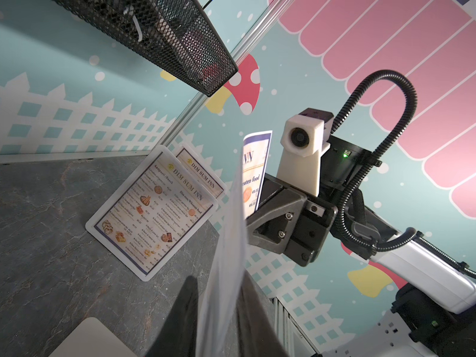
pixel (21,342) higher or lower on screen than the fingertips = lower
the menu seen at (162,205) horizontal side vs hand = left
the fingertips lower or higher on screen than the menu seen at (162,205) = lower
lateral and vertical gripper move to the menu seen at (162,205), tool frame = left: 10 centimeters / down: 15 centimeters
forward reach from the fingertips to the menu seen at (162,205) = 27 centimeters
